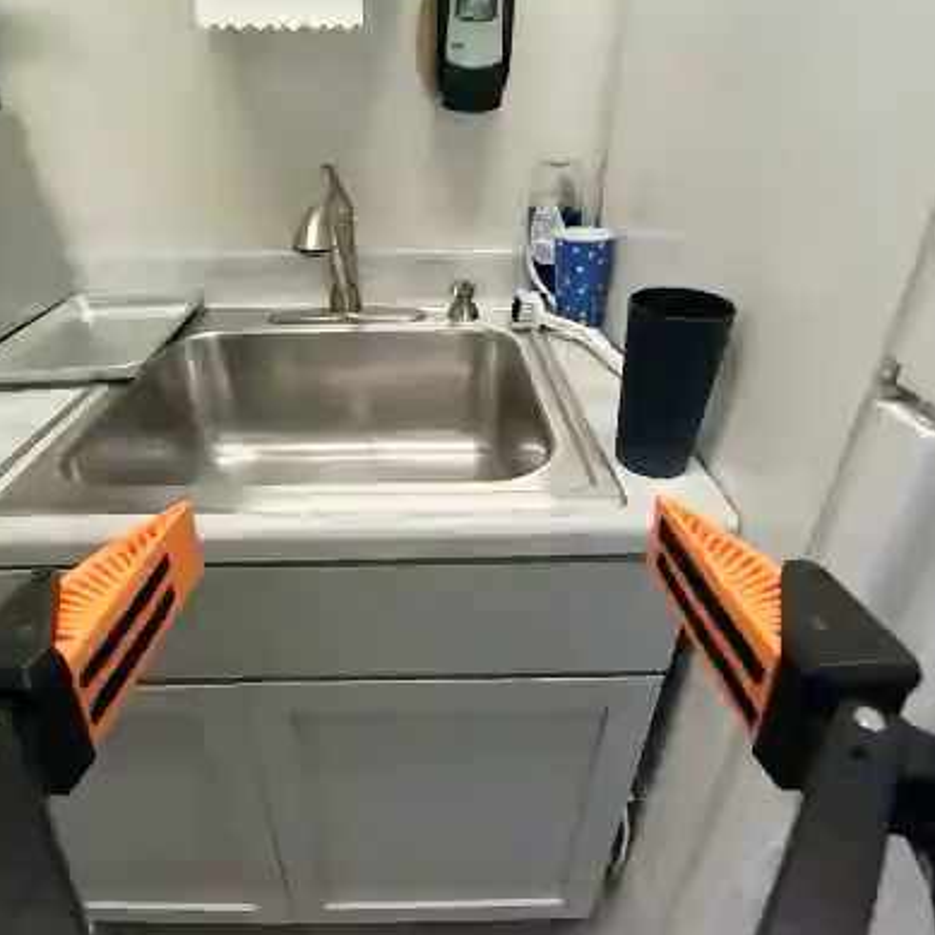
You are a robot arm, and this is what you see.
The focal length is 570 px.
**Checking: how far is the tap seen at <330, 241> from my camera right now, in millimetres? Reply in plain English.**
The tap seen at <330, 241> appears at a camera distance of 692 mm.

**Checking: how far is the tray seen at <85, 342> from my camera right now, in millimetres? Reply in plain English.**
The tray seen at <85, 342> appears at a camera distance of 844 mm.

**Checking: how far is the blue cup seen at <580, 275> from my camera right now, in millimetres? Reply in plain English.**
The blue cup seen at <580, 275> appears at a camera distance of 828 mm.

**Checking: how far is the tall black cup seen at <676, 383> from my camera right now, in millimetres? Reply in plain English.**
The tall black cup seen at <676, 383> appears at a camera distance of 506 mm.

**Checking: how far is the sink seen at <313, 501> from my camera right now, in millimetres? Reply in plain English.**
The sink seen at <313, 501> appears at a camera distance of 532 mm.

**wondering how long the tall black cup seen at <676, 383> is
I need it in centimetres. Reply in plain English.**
Lengthwise, the tall black cup seen at <676, 383> comes in at around 17.8 cm.

